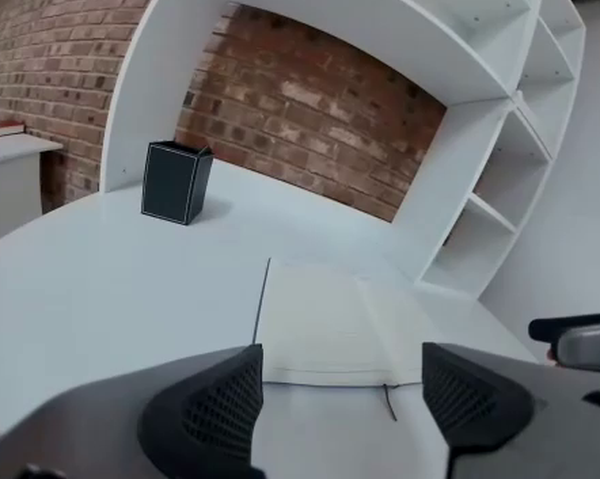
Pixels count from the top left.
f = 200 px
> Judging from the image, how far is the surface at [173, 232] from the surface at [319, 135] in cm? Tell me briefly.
About 48.1 centimetres apart.
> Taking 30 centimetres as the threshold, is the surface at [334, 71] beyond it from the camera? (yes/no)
Yes.
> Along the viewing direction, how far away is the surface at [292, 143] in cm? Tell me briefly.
Looks like 59.9 centimetres.
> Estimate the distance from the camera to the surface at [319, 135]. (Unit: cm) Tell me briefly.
Close to 58.8 centimetres.
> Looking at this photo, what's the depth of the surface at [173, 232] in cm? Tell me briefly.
Roughly 31.9 centimetres.
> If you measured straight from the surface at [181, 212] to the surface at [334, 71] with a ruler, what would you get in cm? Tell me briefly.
It comes to 56.0 centimetres.
